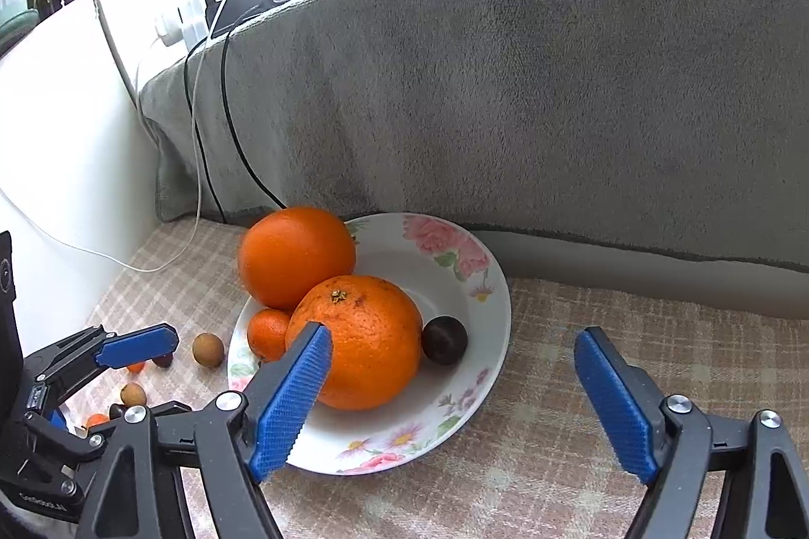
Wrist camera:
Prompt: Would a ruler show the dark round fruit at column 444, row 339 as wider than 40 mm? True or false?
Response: false

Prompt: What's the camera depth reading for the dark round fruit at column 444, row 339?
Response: around 173 mm

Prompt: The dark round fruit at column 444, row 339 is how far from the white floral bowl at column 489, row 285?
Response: around 40 mm

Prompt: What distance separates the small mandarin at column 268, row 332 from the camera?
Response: around 179 mm

